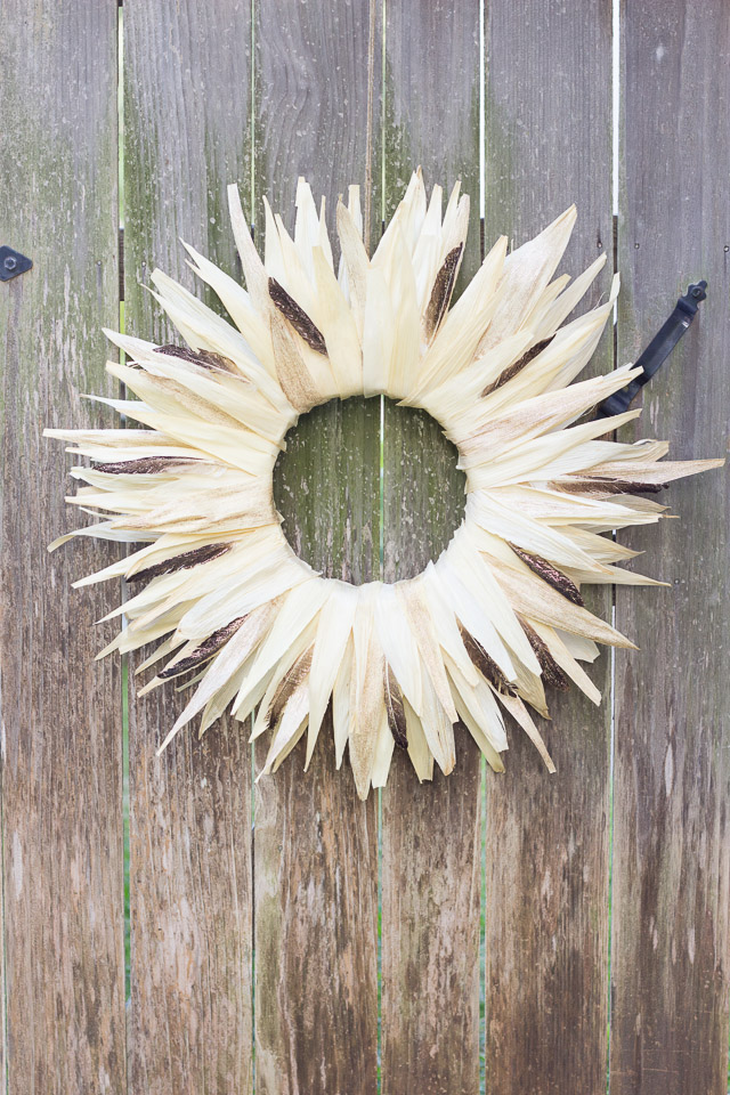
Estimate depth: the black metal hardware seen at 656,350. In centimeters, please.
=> 114.2 cm.
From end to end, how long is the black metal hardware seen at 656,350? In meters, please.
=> 0.180 m.
